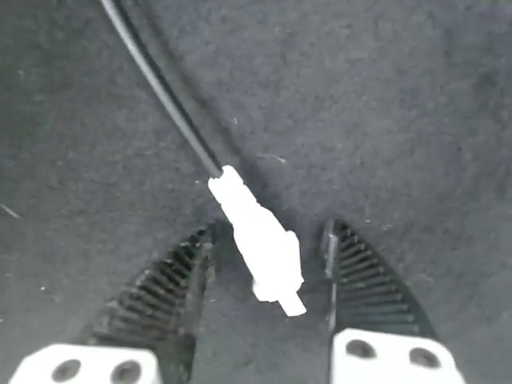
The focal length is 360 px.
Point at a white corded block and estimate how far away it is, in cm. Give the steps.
Pixel: (269, 248)
Edge pixels: (239, 250), (285, 230)
Size in pixels = √((285 − 239)² + (250 − 230)²) = 50 px
Actual size ≈ 1.6 cm
Depth = focal length × actual size ÷ size in pixels = 360 × 1.6 ÷ 50 = 11.5 cm
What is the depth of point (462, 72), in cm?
10.0
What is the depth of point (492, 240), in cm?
12.3
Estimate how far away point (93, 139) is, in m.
0.109
